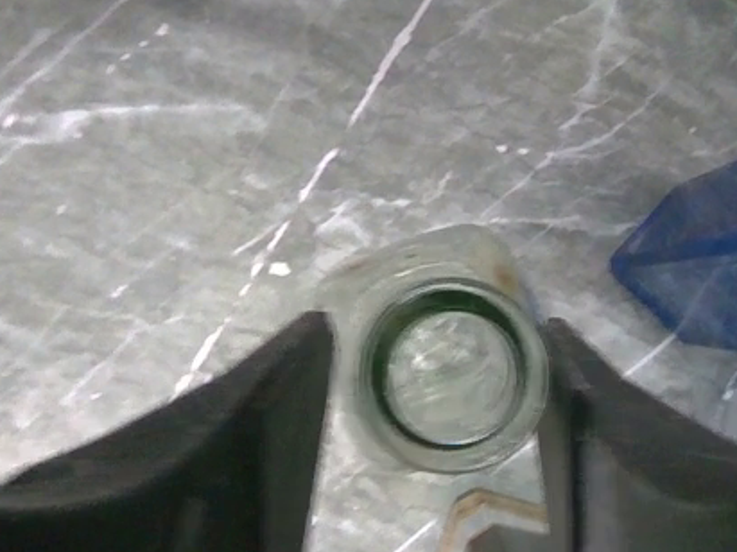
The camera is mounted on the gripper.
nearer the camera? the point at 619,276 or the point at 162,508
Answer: point at 162,508
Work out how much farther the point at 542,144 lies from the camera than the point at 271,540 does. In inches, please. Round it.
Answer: 11
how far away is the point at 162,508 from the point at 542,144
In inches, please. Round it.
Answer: 13
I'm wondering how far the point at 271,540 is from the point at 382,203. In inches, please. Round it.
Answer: 11
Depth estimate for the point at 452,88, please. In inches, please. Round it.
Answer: 15
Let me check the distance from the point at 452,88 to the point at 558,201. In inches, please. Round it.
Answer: 3
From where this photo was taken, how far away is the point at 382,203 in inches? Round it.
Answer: 15
